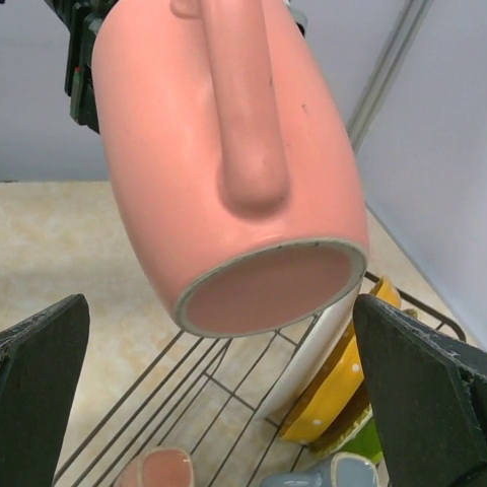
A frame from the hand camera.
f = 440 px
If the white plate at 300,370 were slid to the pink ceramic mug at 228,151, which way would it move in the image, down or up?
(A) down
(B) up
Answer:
B
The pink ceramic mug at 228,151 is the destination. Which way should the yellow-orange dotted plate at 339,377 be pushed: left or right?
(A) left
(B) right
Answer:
A
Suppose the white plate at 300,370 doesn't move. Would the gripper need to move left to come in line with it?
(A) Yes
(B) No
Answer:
B
